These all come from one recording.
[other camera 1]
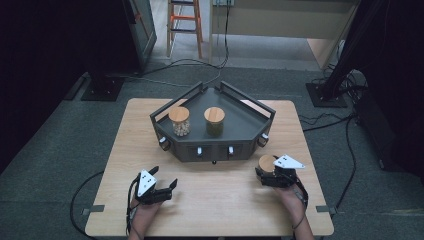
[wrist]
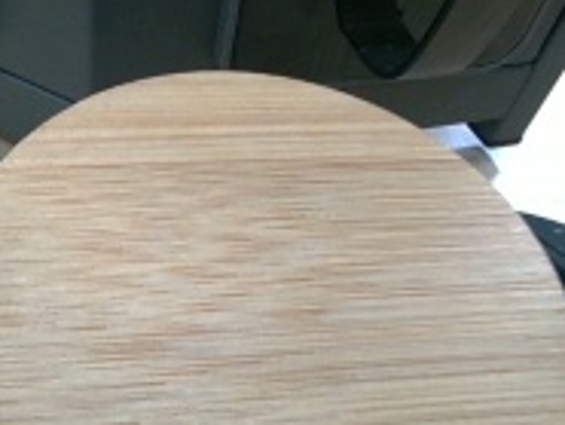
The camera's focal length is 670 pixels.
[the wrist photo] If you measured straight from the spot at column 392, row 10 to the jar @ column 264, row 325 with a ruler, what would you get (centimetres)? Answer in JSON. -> {"estimate_cm": 13.1}
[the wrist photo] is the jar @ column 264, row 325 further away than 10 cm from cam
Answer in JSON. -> {"estimate": false}
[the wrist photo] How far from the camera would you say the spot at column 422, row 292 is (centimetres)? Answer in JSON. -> {"estimate_cm": 7.1}
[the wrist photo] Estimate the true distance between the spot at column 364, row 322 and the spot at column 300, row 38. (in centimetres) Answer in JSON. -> {"estimate_cm": 12.5}
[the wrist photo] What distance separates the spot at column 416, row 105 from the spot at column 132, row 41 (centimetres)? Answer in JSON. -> {"estimate_cm": 9.9}
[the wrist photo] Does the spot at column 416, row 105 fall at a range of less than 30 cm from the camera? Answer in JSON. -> {"estimate": true}
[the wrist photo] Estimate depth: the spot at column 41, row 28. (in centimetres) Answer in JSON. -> {"estimate_cm": 16.2}
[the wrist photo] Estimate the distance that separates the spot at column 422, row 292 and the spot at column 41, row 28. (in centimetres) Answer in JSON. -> {"estimate_cm": 13.1}
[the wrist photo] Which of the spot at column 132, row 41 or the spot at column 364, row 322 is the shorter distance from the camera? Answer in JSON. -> {"estimate": "spot at column 364, row 322"}
